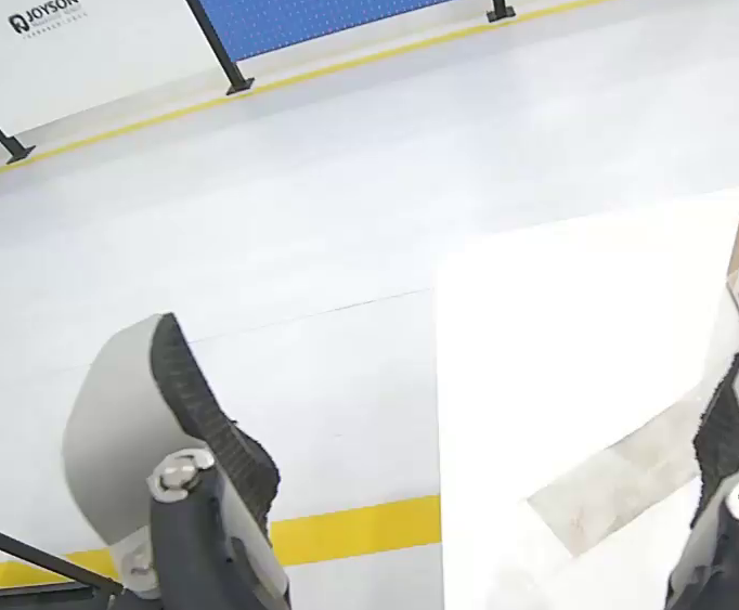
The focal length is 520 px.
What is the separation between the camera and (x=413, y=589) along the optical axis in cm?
90.9

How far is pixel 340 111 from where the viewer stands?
2.334 metres

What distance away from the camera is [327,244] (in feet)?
5.497

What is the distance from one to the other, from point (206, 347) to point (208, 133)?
1.405 metres

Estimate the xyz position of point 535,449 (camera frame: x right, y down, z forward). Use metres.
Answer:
(0.114, 0.099, 0.341)

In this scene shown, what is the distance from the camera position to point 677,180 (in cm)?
138.2

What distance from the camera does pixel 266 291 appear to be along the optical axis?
1.614 meters

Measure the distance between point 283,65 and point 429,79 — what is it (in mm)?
940

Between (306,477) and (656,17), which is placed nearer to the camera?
(306,477)

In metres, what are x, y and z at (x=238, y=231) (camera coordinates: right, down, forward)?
(-0.443, -0.252, 1.898)

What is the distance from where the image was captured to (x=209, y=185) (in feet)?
7.224

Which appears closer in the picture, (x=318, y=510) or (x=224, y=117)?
(x=318, y=510)

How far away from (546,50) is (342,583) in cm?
218.8

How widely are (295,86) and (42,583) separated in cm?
227.9

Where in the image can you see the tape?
[623, 478]

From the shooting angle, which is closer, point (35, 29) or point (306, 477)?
point (306, 477)

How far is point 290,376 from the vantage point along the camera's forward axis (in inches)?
52.93

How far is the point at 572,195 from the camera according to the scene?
1.480 metres
